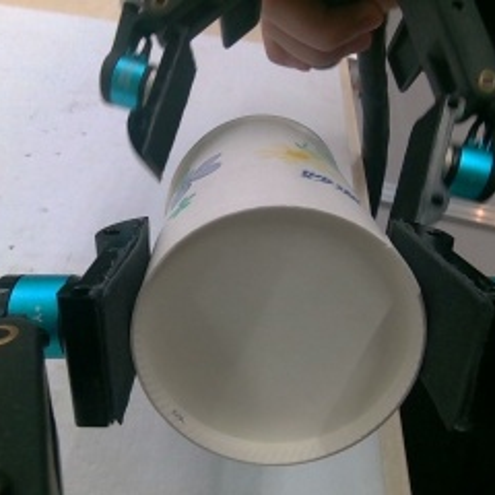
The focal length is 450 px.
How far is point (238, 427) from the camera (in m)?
0.09
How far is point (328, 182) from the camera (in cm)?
9.1
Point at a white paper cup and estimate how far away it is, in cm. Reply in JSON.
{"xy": [279, 318], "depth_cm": 8.0}
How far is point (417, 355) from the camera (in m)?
0.08
